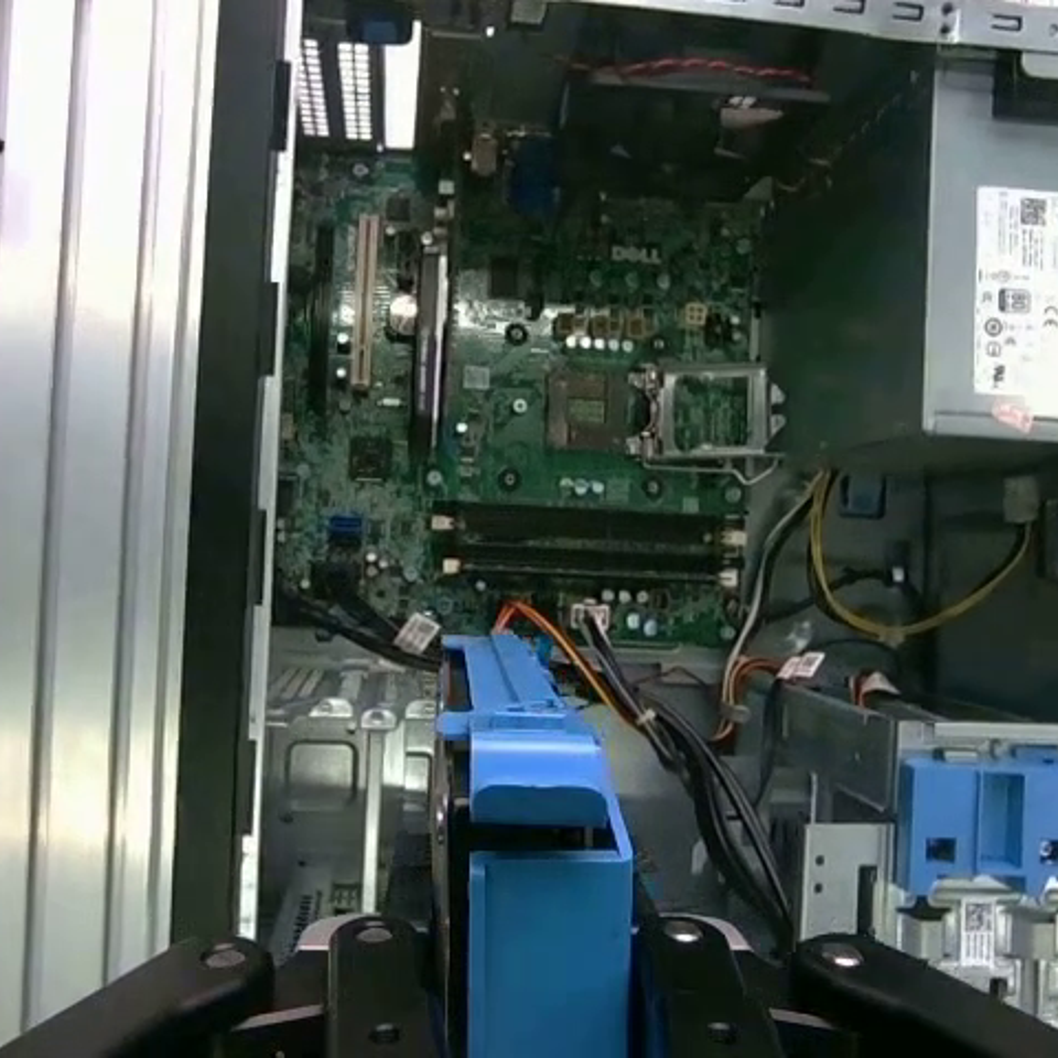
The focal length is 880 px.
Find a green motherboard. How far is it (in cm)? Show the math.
Location: (536, 497)
Edges: (502, 602), (530, 217)
Apparent size = √((530 − 502)² + (602 − 217)²) = 386 px
Physical size ≈ 20.0 cm
Depth = focal length × physical size / apparent size = 880 × 20.0 / 386 = 45.6 cm
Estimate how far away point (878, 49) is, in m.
0.314
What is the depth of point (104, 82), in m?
0.455
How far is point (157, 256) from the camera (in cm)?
45.4
